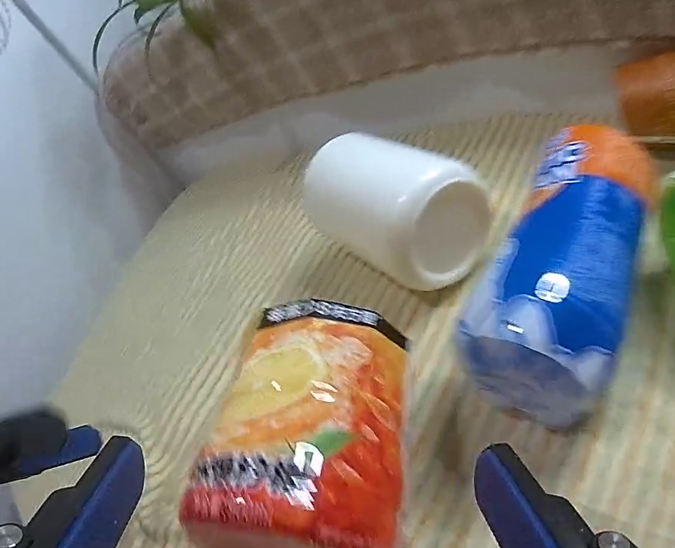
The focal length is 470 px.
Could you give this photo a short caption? Containers lying on a striped surface
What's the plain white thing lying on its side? A white bottle or jar
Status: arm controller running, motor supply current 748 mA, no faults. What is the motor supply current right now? 748 mA
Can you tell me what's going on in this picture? A gripper is reaching toward a striped, cream-coloured surface where a red-orange container with a citrus picture, a white container and a blue and orange container are lying.
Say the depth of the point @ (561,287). 6.1in
